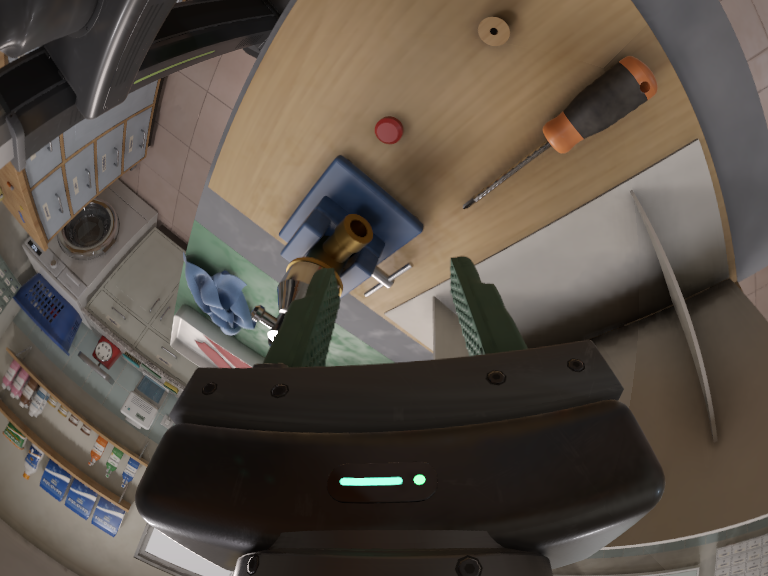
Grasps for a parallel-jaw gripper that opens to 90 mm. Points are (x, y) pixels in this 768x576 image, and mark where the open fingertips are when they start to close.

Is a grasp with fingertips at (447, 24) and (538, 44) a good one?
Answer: Yes

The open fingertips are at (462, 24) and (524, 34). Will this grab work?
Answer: Yes

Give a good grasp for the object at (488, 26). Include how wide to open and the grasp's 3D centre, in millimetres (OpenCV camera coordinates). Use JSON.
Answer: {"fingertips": [[477, 53], [509, 8]], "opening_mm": 44, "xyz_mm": [77, -181, 170]}

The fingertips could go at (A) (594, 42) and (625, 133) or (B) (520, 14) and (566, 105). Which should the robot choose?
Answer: A

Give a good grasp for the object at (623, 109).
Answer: [[573, 76], [614, 129]]

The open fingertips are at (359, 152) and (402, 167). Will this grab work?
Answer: No

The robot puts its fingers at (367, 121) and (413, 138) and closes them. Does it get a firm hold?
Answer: Yes

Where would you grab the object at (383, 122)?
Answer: [[369, 113], [410, 145]]

